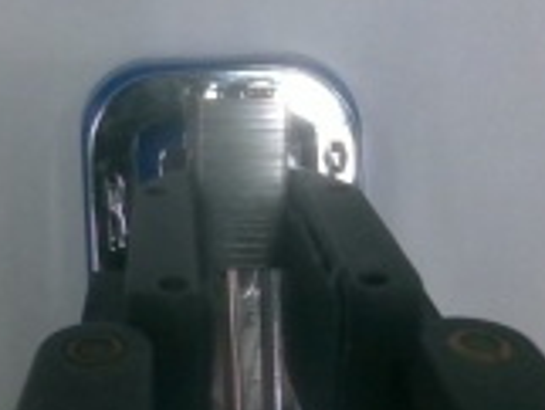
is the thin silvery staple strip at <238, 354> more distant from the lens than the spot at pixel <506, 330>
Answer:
Yes
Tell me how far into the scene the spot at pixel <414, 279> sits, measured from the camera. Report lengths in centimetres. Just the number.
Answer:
8.2
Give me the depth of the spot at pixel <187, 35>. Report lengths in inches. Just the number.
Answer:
6.1
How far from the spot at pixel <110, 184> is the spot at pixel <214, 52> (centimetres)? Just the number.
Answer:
3.8
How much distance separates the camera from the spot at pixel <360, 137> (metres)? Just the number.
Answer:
0.162
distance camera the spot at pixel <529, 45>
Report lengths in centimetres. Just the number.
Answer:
16.5
